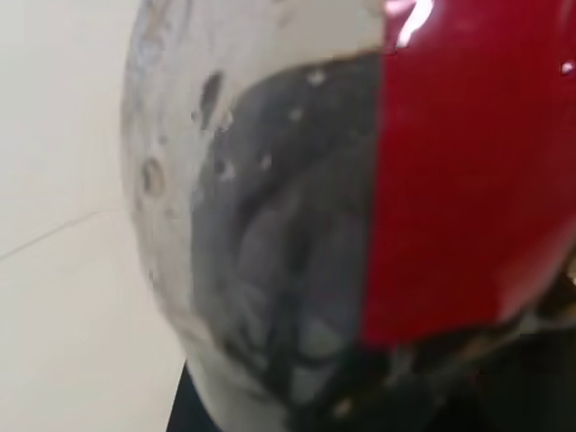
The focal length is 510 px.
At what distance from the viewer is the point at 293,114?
0.513 feet

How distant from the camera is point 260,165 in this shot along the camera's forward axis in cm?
16.9

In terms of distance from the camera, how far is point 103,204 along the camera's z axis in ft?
0.80

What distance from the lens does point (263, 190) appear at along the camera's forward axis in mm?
162

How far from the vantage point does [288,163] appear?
0.16 metres

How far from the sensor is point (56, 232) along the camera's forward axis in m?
0.23

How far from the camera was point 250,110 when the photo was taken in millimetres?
183

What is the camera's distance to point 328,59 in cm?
15.1

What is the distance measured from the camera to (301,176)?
152 mm
